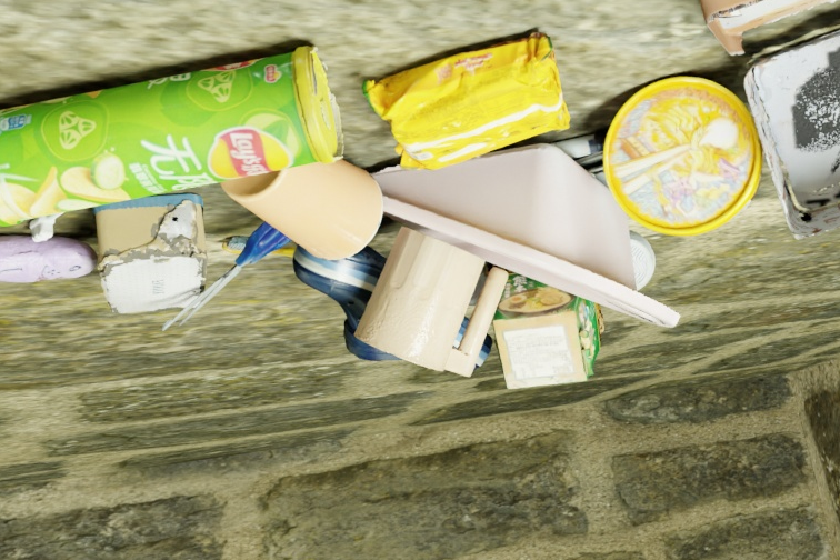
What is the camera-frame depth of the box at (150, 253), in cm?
87.3
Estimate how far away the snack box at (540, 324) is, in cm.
98.9
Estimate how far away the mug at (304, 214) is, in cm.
74.9
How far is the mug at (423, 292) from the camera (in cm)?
89.3
